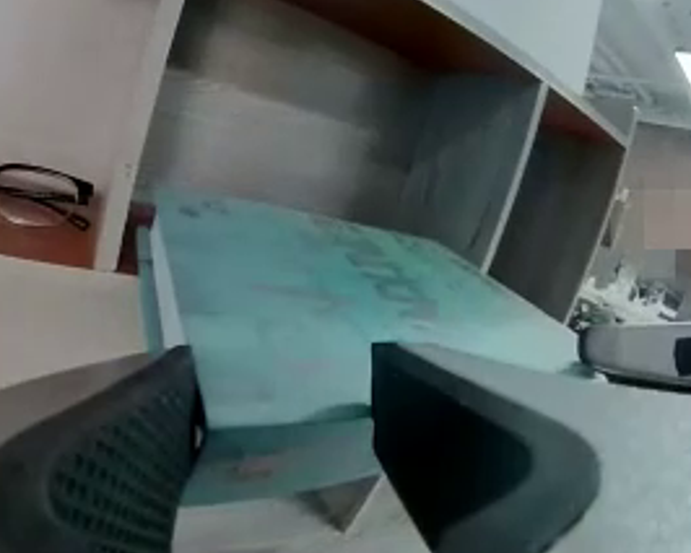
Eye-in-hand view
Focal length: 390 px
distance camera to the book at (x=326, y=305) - 0.143 metres.
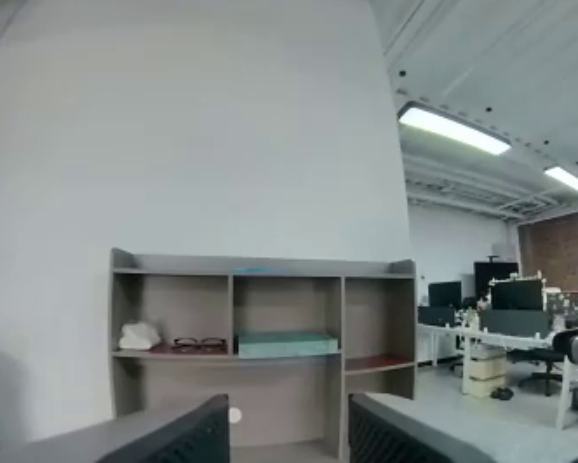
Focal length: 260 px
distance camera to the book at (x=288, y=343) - 0.597 metres.
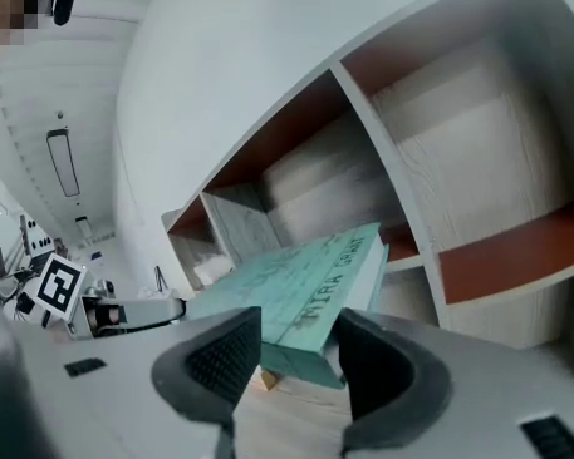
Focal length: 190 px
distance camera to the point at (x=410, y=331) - 0.062 metres.
